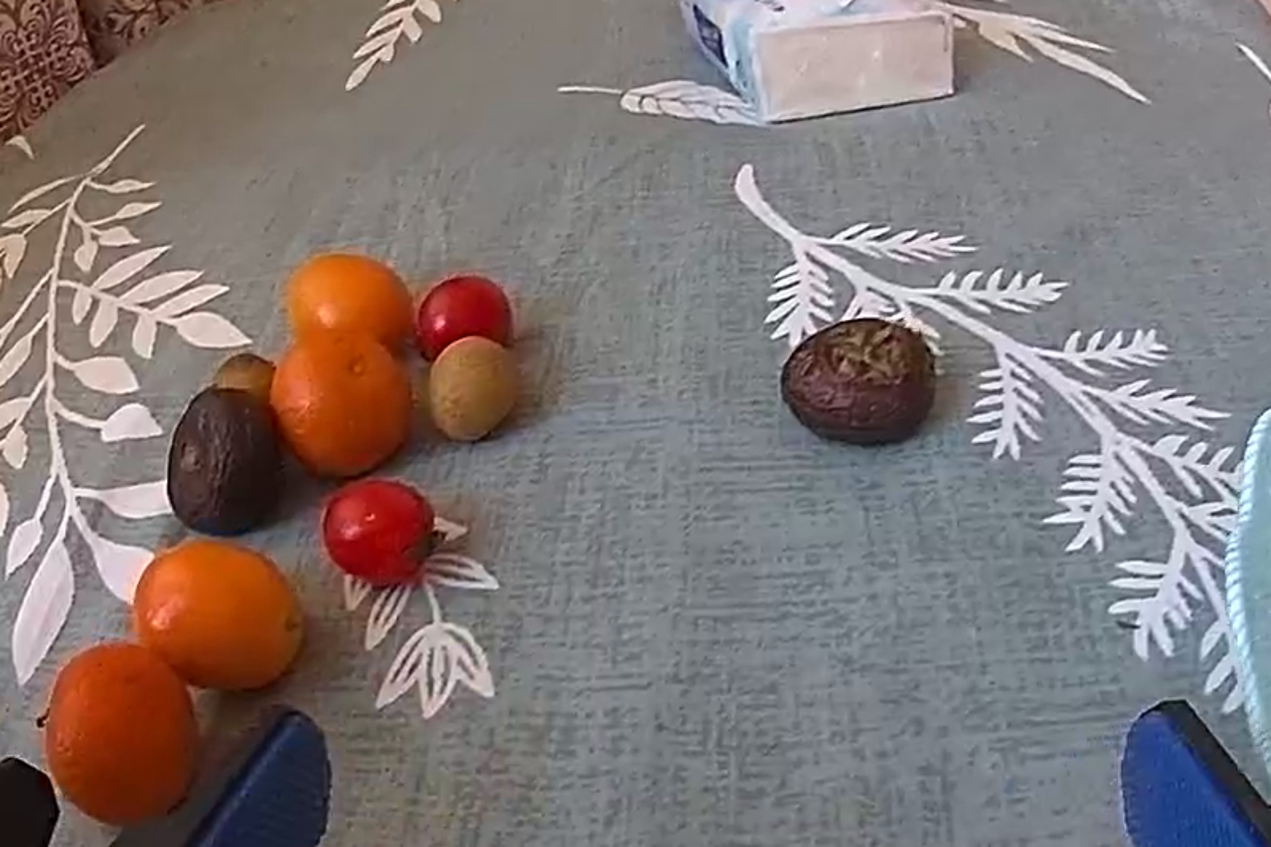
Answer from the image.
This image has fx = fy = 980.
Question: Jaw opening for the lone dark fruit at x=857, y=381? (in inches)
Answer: Approximately 1.6 in.

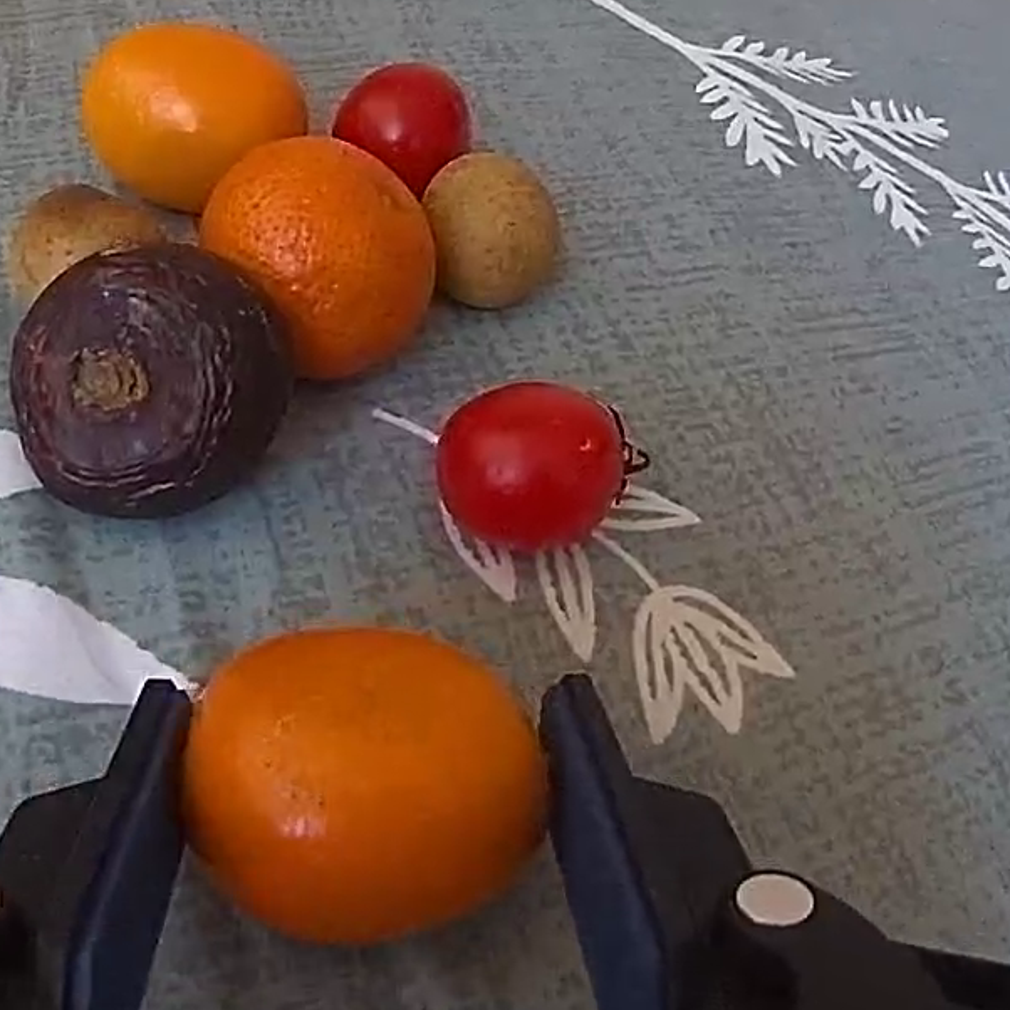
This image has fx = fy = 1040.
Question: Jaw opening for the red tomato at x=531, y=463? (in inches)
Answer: Approximately 1.1 in.

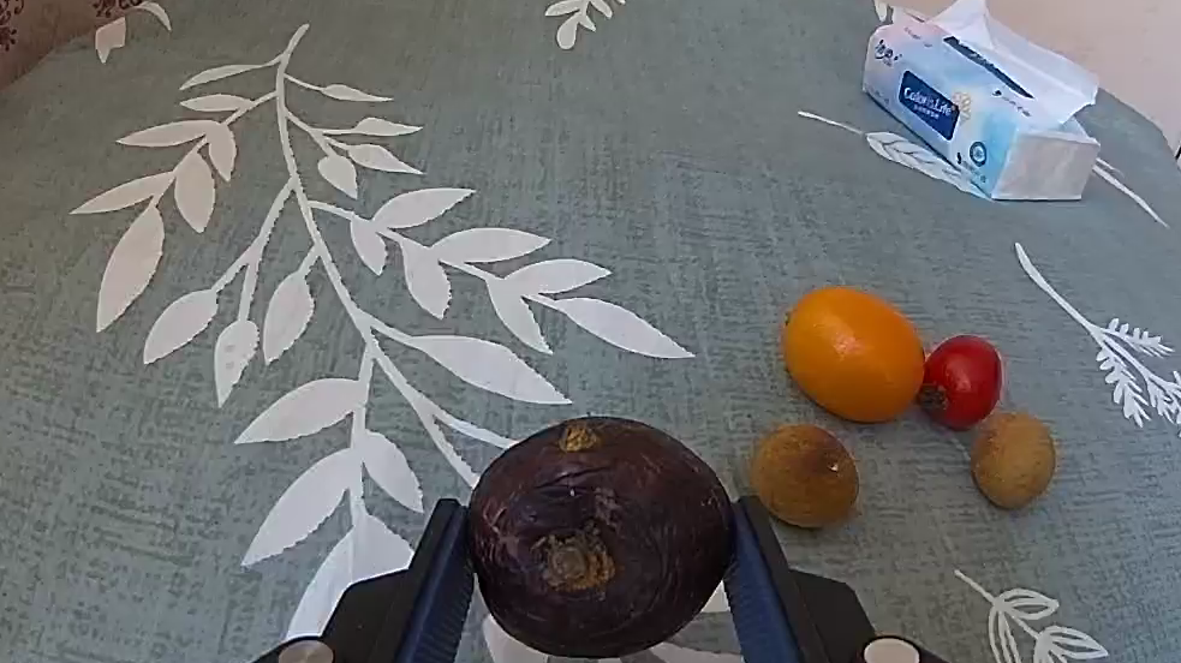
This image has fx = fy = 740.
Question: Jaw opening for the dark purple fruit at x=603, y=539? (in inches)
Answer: Approximately 1.7 in.

